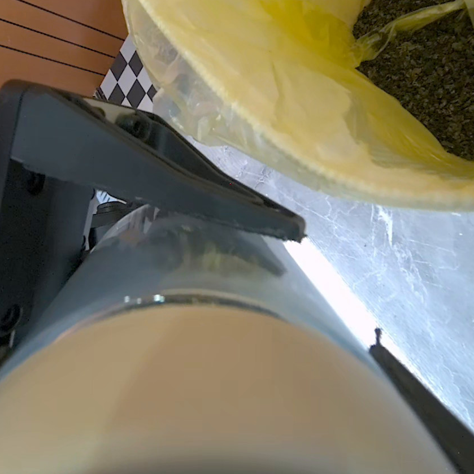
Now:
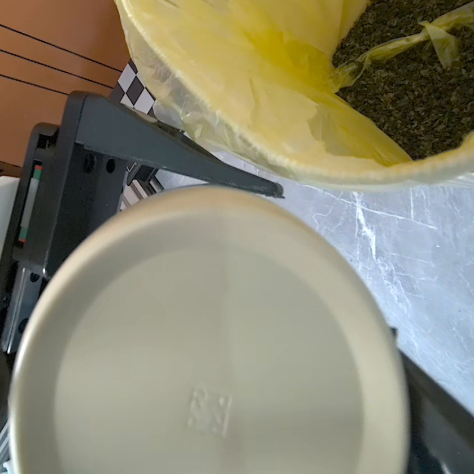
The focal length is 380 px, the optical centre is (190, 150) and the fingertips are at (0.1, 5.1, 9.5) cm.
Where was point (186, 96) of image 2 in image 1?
[195, 83]
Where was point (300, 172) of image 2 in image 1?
[339, 185]
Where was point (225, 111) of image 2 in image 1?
[242, 104]
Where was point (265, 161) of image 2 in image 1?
[293, 168]
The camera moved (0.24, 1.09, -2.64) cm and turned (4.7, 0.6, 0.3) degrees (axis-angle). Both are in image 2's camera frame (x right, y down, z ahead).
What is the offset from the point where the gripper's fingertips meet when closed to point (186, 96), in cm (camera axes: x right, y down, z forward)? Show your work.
In image 1: (195, 83)
Lens distortion: small
With the camera's turn undone = (195, 83) rotated by (-4.7, -0.6, -0.3) degrees = (191, 115)
Disparity in y = 115 - 96 = 19 px
Pixels from centre = 115 - 150 = -35 px
Depth = (focal length * move down - pixels from centre * move ahead) / disparity = (380 * 1.09 - (-35) * (-2.64)) / 19 = (414.2 - 92.4) / 19 = 321.8 / 19 = 16.9 cm
Right of the camera = (x - centre x) * depth / focal length = (186 - 190) * 16.9 / 380 = -0.2 cm
Down from the camera = (y - centre y) * depth / focal length = (96 - 150) * 16.9 / 380 = -2.4 cm
Offset = (right, down, depth) - fingertips = (-0.2, -2.4, 16.9) - (0.1, 5.1, 9.5) = (-0.3, -7.5, 7.4) cm
Between the fingers? no
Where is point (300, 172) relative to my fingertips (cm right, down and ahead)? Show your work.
In image 1: (339, 185)
Lens distortion: small
With the camera's turn undone = (339, 185) rotated by (-4.7, -0.6, -0.3) degrees = (336, 216)
Disparity in y = 216 - 172 = 44 px
Pixels from centre = 216 - 150 = 66 px
Depth = (focal length * move down - pixels from centre * move ahead) / disparity = (380 * 1.09 - 66 * (-2.64)) / 44 = (414.2 - (-174.24)) / 44 = 588.44 / 44 = 13.4 cm
Right of the camera = (x - centre x) * depth / focal length = (300 - 190) * 13.4 / 380 = 3.9 cm
Down from the camera = (y - centre y) * depth / focal length = (172 - 150) * 13.4 / 380 = 0.8 cm
Offset = (right, down, depth) - fingertips = (3.9, 0.8, 13.4) - (0.1, 5.1, 9.5) = (3.8, -4.3, 3.9) cm
Between the fingers? no
